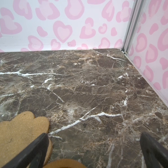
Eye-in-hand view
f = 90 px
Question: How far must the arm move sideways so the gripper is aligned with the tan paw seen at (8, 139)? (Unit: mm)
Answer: Close to 141 mm to the left.

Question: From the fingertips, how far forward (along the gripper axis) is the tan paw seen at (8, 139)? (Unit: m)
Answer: Something like 0.041 m.

